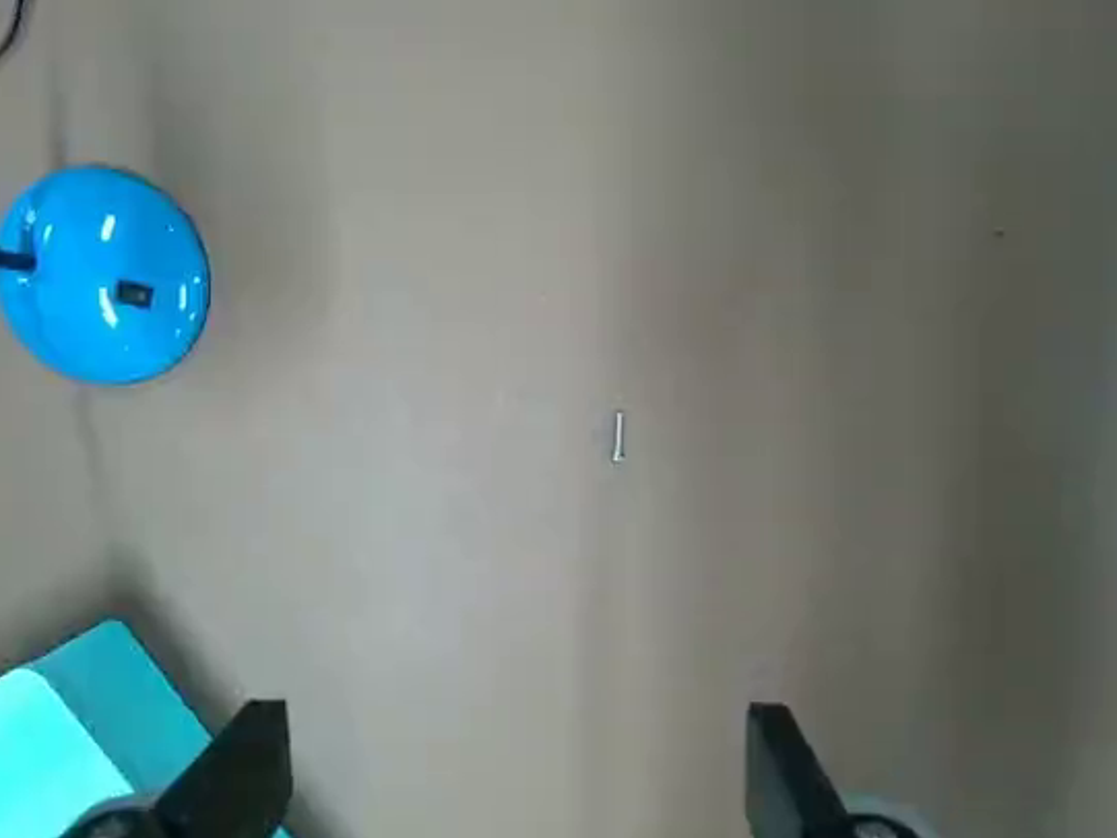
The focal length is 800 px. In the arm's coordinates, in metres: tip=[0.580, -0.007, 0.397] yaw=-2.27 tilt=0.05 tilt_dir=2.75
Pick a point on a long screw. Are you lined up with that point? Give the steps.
Long screw: at (620, 434)
Going straight down, the gripper lands at: (554, 429)
Error right in the image ≈ 0.045 m
Error up in the image ≈ -0.002 m
Image right, in the arm's axes = (cos(yaw), sin(yaw)) = (cos(-2.27), sin(-2.27)) = (-0.644, -0.765)
Image up, in the arm's axes = (-sin(yaw), cos(yaw)) = (0.765, -0.644)
Move = error right × image right + error up × image up = 0.045 × (-0.644, -0.765) + (-0.002) × (0.765, -0.644) = (-0.031, -0.033) m
New position = tip + move = (0.580, -0.007) + (-0.031, -0.033) = (0.549, -0.040) m
Length of the move = √((-0.031)² + (-0.033)²) = 0.045 m
Lined up (within 0.02 m)? 0.045 ≥ 0.02, so no
